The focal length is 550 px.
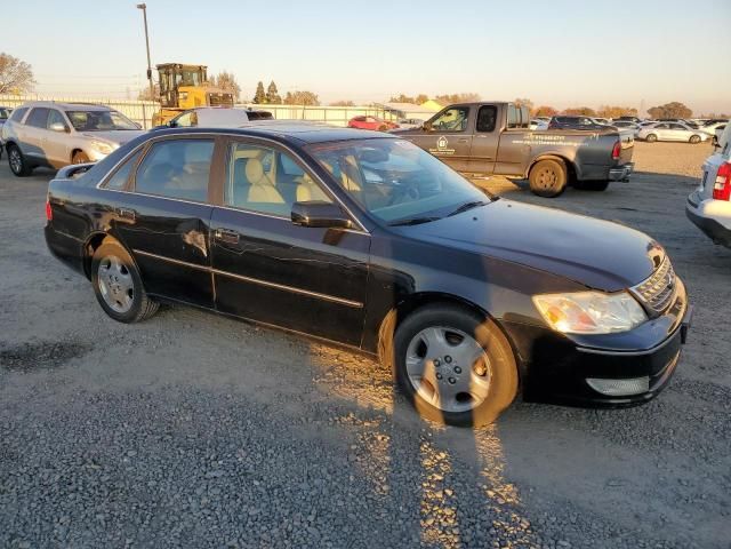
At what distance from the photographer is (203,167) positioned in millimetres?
3865

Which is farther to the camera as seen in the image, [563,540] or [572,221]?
[572,221]

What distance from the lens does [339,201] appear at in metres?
3.29

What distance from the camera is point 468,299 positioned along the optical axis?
9.40ft

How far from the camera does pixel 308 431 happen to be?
305 cm

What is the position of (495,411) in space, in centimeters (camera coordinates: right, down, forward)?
(70, 73, 296)

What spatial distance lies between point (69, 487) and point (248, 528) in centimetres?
93

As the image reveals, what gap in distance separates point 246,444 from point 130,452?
1.92ft

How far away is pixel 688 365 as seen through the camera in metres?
3.81

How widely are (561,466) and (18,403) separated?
10.2ft

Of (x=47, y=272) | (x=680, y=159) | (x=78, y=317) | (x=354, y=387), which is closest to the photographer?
(x=354, y=387)

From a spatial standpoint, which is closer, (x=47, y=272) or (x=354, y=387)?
(x=354, y=387)

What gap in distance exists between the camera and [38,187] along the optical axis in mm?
11891

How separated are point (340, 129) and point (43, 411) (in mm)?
2709

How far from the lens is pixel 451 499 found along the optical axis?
2535 mm

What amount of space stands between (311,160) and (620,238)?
78.0 inches

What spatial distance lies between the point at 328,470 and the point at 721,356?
3.02m

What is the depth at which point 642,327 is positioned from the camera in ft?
9.11

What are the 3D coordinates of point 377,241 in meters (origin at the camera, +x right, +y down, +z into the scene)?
(0.07, -0.19, 3.14)

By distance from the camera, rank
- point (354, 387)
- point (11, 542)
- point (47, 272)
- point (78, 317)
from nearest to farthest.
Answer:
point (11, 542) → point (354, 387) → point (78, 317) → point (47, 272)

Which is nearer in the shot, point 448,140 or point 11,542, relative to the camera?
point 11,542

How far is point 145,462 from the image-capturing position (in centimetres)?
277

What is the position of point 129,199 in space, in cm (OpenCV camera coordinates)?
(-179, -57, 418)
